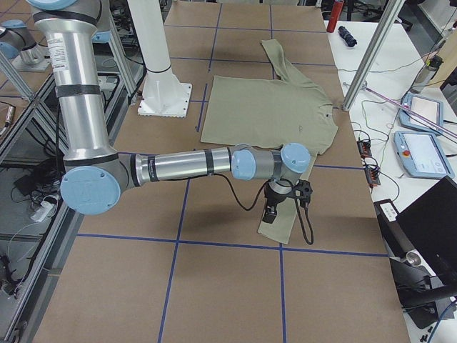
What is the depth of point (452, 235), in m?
0.799
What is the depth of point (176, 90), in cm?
141.4
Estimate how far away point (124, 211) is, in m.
1.094
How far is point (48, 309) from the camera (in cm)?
88.7
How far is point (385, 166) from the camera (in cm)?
135.2
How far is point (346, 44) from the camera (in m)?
1.981
